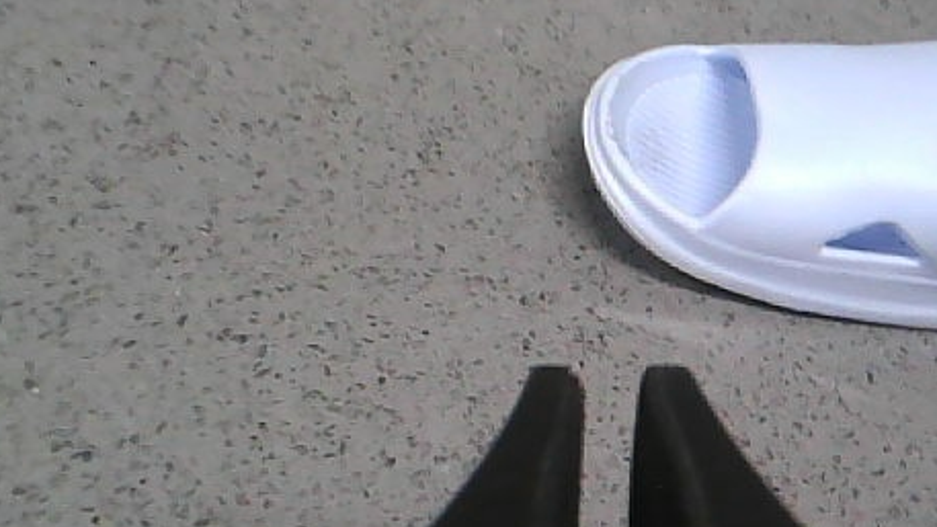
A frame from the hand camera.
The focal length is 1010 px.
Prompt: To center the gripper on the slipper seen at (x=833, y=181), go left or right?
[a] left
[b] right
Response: b

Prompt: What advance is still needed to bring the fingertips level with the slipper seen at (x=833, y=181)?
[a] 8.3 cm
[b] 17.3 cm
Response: b

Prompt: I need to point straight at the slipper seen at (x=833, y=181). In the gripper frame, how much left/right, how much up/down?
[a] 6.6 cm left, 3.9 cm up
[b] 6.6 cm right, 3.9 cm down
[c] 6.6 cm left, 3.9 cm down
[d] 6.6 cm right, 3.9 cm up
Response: b

